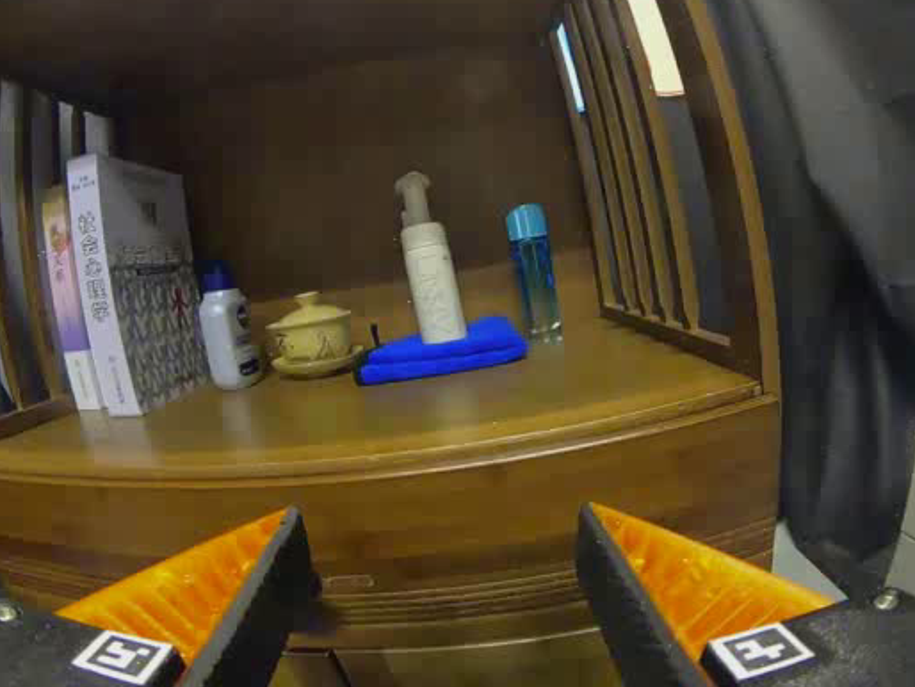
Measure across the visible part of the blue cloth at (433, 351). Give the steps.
Real size ~ 13.0 cm
Edges: (362, 365), (518, 335)
Apparent size = sqrt((518 - 362)**2 + (365 - 335)**2) = 159 px
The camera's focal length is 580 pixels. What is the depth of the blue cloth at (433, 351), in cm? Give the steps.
Distance = focal length * real size / apparent size = 580 * 13.0 / 159 = 47.4 cm
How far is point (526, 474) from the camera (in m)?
0.269
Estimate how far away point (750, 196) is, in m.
0.258
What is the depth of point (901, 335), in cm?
80.1
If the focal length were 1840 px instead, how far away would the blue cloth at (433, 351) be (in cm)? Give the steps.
Distance = focal length * real size / apparent size = 1840 * 13.0 / 159 = 150.4 cm
